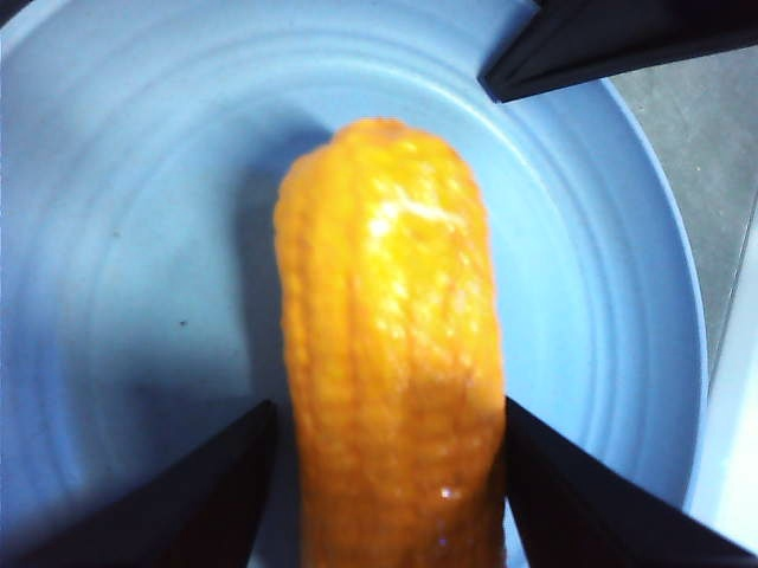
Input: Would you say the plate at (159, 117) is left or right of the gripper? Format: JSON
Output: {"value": "left"}
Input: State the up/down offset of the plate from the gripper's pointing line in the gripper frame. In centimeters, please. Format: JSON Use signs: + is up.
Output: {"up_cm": 6.3}
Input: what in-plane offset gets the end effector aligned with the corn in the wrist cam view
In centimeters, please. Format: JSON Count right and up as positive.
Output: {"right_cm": 0.0, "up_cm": 2.4}
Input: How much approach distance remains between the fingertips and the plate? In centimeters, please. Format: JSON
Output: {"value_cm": 2.4}
